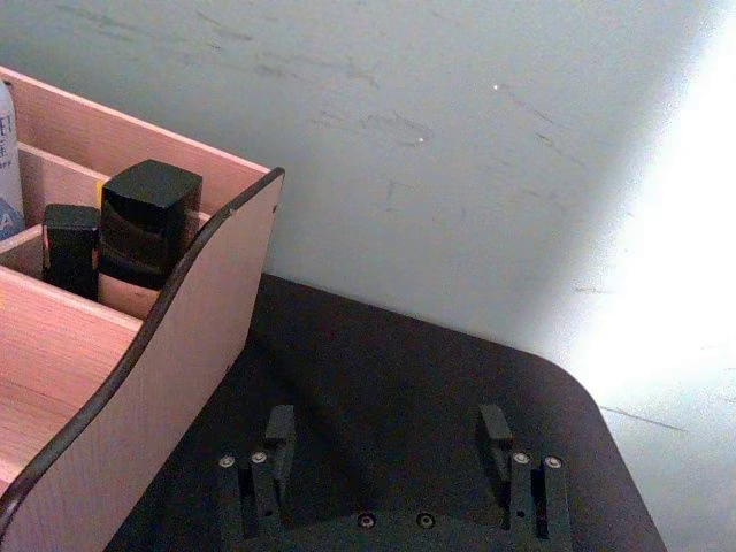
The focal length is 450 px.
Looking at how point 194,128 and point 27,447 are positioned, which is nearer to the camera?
point 27,447

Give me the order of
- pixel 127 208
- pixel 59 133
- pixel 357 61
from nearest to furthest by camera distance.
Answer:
pixel 127 208 < pixel 59 133 < pixel 357 61

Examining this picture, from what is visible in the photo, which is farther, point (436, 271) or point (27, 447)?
point (436, 271)

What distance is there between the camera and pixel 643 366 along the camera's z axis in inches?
17.23

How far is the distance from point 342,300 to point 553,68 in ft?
0.791

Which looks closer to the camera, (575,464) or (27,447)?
(27,447)

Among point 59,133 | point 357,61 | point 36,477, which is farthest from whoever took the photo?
point 357,61

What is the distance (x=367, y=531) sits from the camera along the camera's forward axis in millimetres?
100

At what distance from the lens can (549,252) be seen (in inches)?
14.98

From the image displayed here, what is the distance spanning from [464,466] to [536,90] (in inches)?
10.36

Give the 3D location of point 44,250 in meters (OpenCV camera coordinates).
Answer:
(-0.130, -0.011, 0.182)

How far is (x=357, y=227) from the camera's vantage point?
382 mm

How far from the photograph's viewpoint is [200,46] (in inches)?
12.53

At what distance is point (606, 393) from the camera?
0.458 metres

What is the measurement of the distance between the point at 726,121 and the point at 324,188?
0.965 ft

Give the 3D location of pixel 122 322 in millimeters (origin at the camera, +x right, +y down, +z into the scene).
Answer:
(-92, 17, 170)

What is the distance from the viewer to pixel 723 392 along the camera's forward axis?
44.7 cm

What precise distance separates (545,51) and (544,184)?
9.5cm

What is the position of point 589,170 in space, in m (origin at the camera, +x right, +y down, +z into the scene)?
(0.171, -0.080, 0.342)

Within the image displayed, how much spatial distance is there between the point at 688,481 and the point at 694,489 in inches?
0.71

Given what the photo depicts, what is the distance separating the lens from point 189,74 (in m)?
0.329

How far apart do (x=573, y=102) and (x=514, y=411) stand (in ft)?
0.769

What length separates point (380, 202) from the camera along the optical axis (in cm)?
37.0
